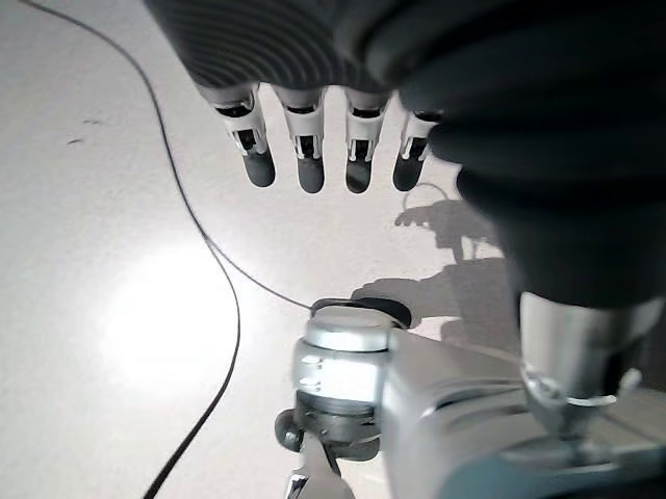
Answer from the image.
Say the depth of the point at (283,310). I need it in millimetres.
639 millimetres
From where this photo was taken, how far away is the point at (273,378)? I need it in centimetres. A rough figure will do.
62 centimetres
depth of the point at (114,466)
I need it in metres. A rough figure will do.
0.59 metres
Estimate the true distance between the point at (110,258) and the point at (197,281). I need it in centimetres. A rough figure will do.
16 centimetres
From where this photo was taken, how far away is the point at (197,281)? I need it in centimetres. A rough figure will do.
61 centimetres
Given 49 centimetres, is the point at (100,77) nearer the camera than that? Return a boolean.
False
